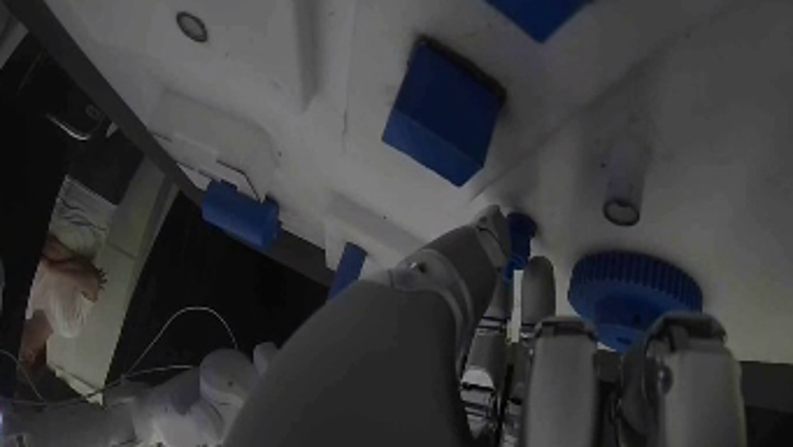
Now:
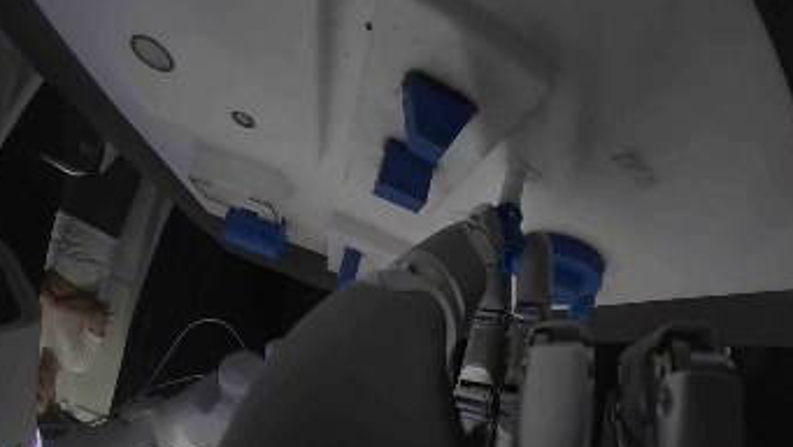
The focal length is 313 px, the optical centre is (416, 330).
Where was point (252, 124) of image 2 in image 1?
[205, 36]
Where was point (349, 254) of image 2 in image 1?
[351, 251]
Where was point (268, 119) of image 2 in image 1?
[225, 32]
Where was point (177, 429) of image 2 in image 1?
[154, 425]
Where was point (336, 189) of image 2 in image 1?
[333, 158]
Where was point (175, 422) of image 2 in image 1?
[152, 417]
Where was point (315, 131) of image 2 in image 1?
[291, 40]
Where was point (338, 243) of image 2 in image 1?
[337, 235]
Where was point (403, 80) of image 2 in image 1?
out of view
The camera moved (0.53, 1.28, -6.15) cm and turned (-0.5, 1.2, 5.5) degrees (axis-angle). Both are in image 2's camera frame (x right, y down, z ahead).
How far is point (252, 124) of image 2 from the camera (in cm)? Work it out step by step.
Same point in image 1: (205, 36)
Lens distortion: too large to triangulate
Depth by eye ~ 12.9 cm
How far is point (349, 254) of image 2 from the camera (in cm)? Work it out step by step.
Same point in image 1: (351, 251)
Lens distortion: too large to triangulate
Depth by eye ~ 25.8 cm
